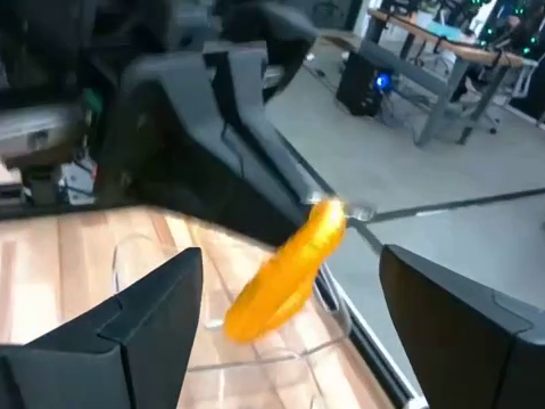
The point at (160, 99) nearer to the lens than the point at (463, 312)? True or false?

false

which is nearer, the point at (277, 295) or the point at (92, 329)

the point at (92, 329)

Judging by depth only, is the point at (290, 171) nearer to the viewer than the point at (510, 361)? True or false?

false

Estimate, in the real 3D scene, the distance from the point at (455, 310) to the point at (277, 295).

0.049 m

